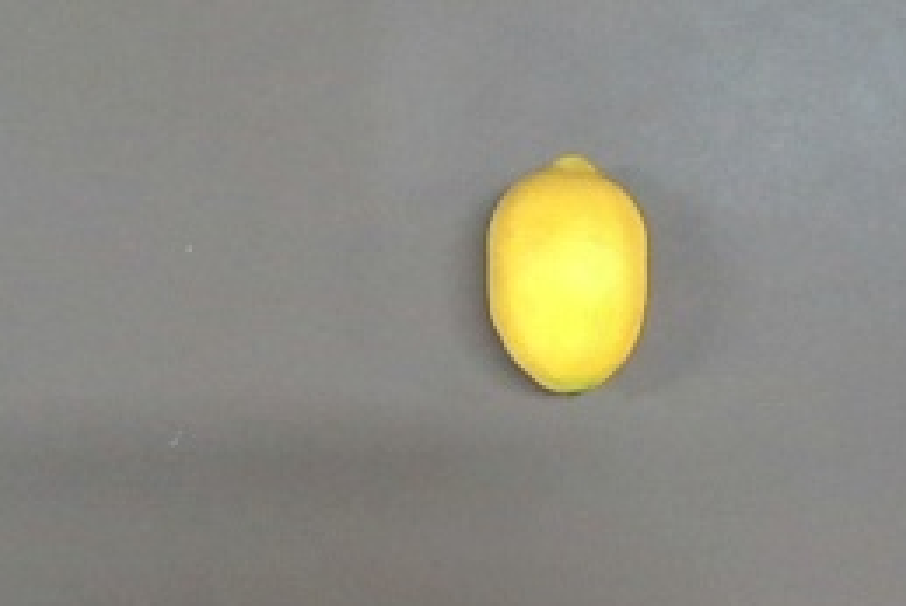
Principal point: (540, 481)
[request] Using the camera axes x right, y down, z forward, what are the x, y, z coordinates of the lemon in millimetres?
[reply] (10, -90, 508)
